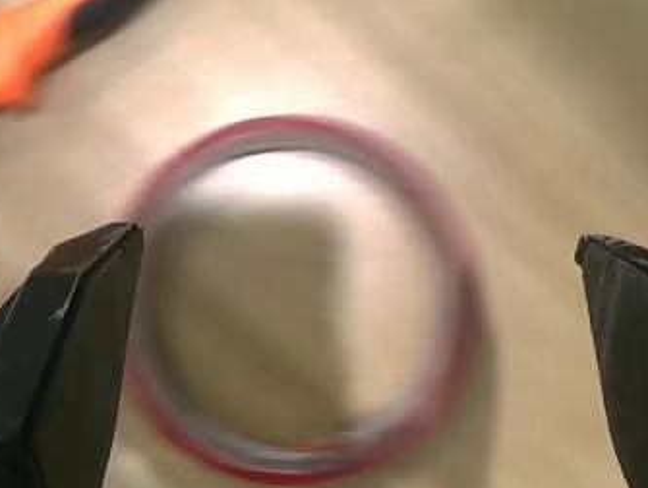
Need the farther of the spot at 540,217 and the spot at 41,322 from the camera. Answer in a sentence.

Between the spot at 540,217 and the spot at 41,322, the object deeper in the scene is the spot at 540,217.

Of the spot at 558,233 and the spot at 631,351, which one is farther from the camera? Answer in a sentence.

Of the spot at 631,351 and the spot at 558,233, the more distant from the viewpoint is the spot at 558,233.

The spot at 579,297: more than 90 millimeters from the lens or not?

Yes.

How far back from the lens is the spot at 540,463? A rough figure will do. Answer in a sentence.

The camera is separated from the spot at 540,463 by 201 millimeters.

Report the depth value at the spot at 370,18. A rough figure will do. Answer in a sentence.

From the viewpoint of this photo, the spot at 370,18 is 196 millimeters away.

